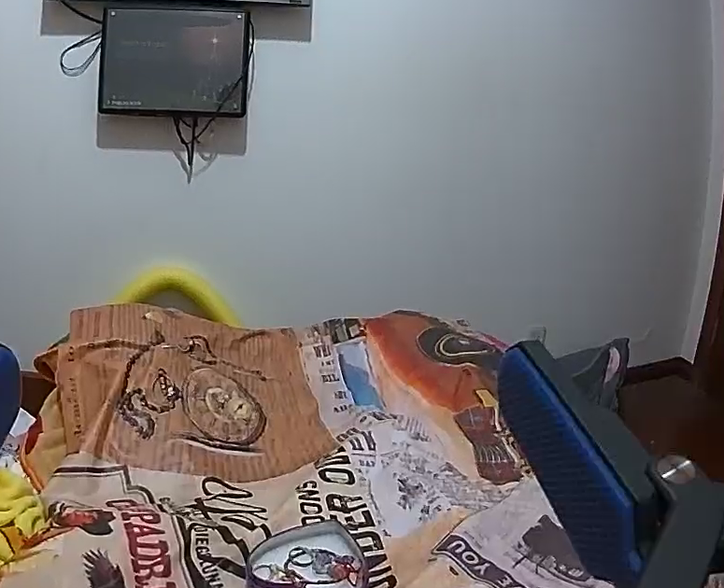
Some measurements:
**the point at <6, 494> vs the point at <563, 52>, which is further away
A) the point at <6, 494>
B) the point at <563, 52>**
B)

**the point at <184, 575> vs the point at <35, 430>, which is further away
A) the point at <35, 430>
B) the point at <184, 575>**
A)

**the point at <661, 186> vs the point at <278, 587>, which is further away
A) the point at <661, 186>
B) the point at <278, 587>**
A)

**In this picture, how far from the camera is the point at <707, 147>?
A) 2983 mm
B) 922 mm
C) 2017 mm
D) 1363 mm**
C)

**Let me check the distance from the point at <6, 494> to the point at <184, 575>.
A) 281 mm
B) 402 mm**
A)

